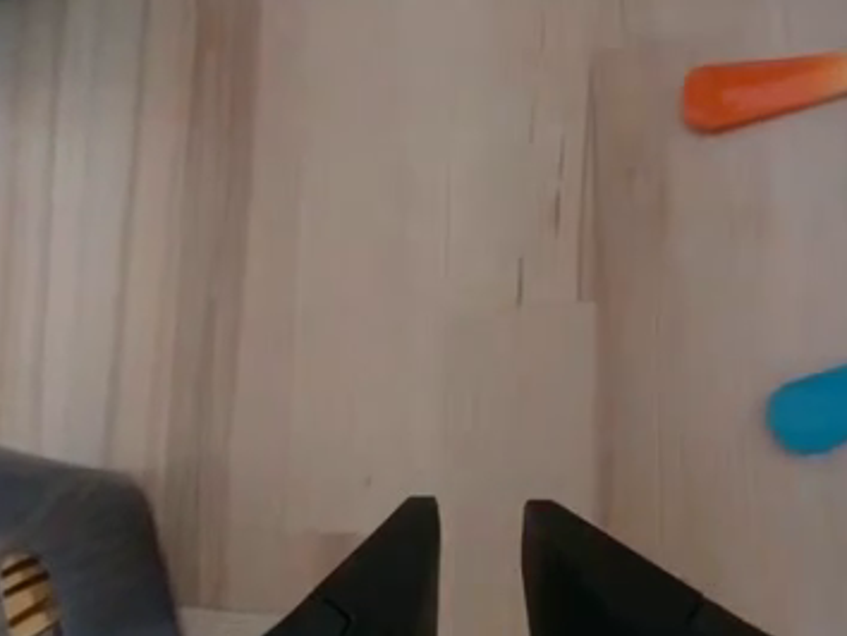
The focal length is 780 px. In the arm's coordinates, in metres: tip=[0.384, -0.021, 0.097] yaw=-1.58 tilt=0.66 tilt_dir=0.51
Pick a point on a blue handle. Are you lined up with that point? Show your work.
Blue handle: at (838, 402)
Spot straight below the gripper: (601, 559)
Gap right in the image ≈ 0.059 m
Gap up in the image ≈ 0.036 m
Image right, in the arm's axes = (cos(yaw), sin(yaw)) = (cos(-1.58), sin(-1.58)) = (-0.009, -1.000)
Image up, in the arm's axes = (-sin(yaw), cos(yaw)) = (1.000, -0.009)
Move = gap right × image right + gap up × image up = 0.059 × (-0.009, -1.000) + 0.036 × (1.000, -0.009) = (0.035, -0.059) m
Target = tip + move = (0.384, -0.021) + (0.035, -0.059) = (0.419, -0.080) m
Distance to move = √(0.035² + (-0.059)²) = 0.069 m
Lined up (within 0.02 m)? 0.069 ≥ 0.02, so no
